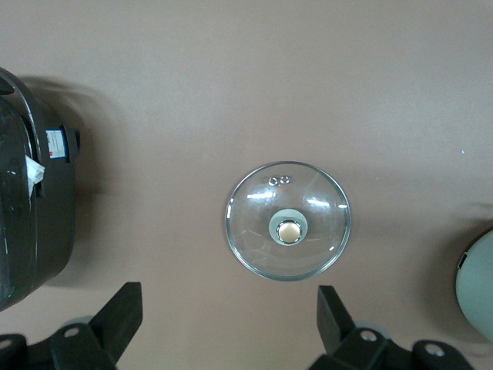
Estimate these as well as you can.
### Compute the distance from the fingertips to the lid located at (288, 213). Measure in centimetres.
39.4 centimeters.

